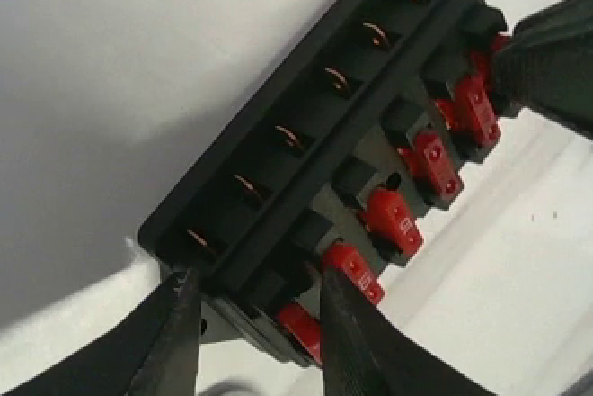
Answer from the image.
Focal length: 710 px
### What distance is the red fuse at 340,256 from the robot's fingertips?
That's about 2.4 cm.

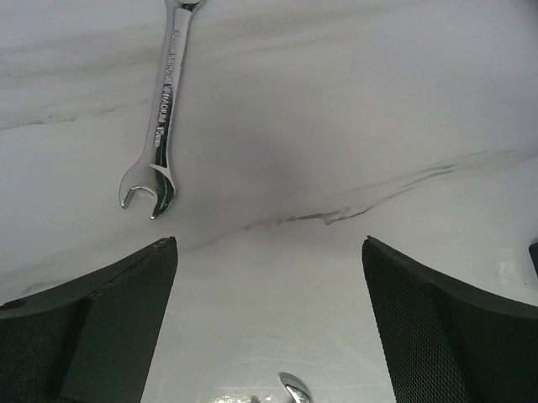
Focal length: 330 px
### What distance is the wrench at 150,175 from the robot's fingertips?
That's about 8.4 cm.

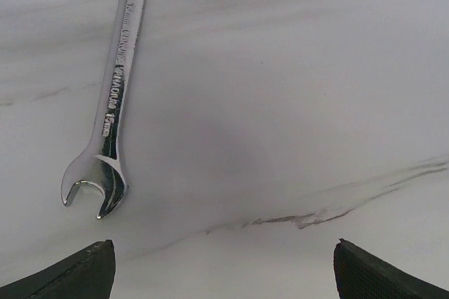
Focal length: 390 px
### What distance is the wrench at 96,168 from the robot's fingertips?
That's about 8.4 cm.

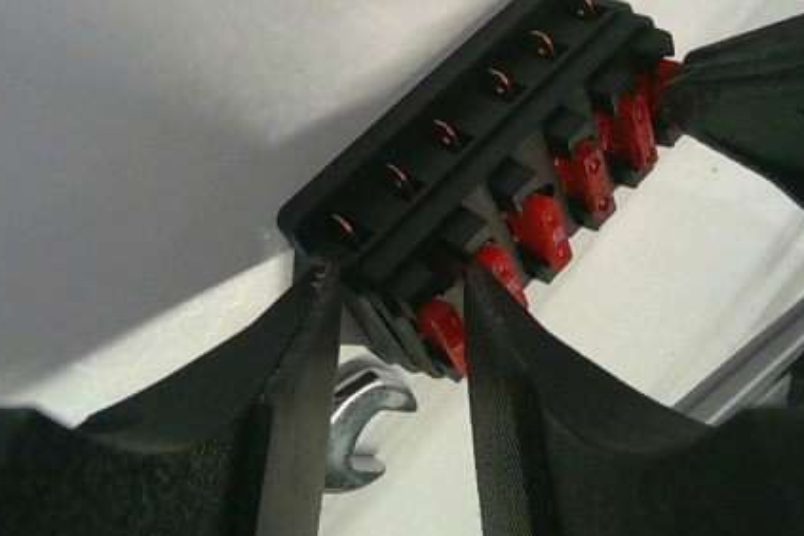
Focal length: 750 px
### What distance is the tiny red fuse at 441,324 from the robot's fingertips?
That's about 1.8 cm.

